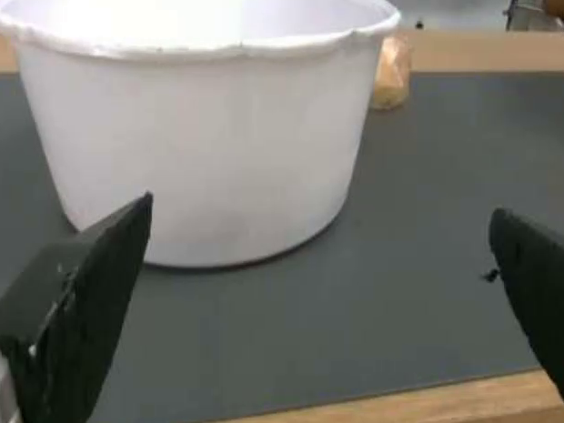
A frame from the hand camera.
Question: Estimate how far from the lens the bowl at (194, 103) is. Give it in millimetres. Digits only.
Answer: 194

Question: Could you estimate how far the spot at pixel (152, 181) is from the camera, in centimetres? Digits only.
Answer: 21.2

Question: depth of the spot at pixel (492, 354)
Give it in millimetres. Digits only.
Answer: 202

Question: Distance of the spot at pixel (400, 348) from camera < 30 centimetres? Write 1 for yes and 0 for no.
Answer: 1

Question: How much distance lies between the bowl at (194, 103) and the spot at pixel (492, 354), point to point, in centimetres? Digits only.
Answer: 16.1

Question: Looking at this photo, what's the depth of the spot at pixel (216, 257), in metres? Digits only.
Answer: 0.237

